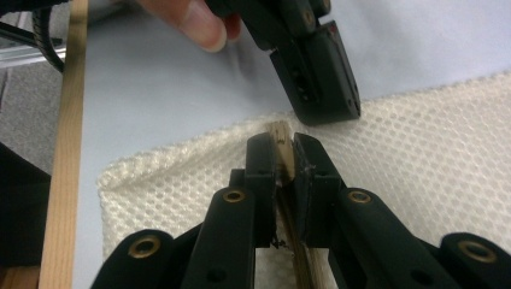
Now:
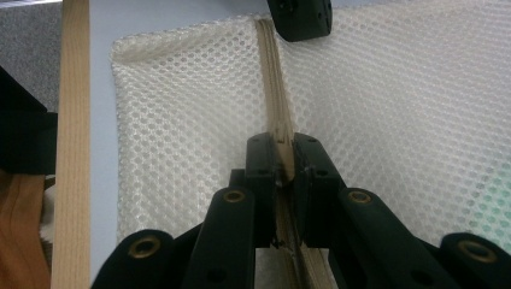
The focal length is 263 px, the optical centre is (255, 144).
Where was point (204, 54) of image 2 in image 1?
[206, 167]
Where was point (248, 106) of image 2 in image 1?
hidden
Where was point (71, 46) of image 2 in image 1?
[66, 147]
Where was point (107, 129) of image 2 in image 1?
[95, 267]
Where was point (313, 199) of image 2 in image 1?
on the gripper
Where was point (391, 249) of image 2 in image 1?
on the gripper
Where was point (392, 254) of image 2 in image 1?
on the gripper
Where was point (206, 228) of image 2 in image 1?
on the gripper
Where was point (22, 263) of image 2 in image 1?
out of view
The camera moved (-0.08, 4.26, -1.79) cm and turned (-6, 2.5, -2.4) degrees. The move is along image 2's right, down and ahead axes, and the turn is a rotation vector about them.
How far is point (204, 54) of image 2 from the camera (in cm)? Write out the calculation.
Same point in image 1: (206, 167)
Lens distortion: small
Without the rotation = (206, 167) rotated by (6, -2.5, 2.4) degrees = (194, 137)
Disparity in y = 137 - 54 = 83 px
Pixels from centre = 137 - 144 = -7 px
Depth = (focal length × move down - pixels from centre × move ahead) / disparity = (263 × 4.26 - (-7) × (-1.79)) / 83 = (1120.38 - 12.53) / 83 = 1107.85 / 83 = 13.3 cm
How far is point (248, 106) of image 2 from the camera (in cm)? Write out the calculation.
Same point in image 1: hidden, so can't triangulate
Estimated depth ≈ 10.9 cm
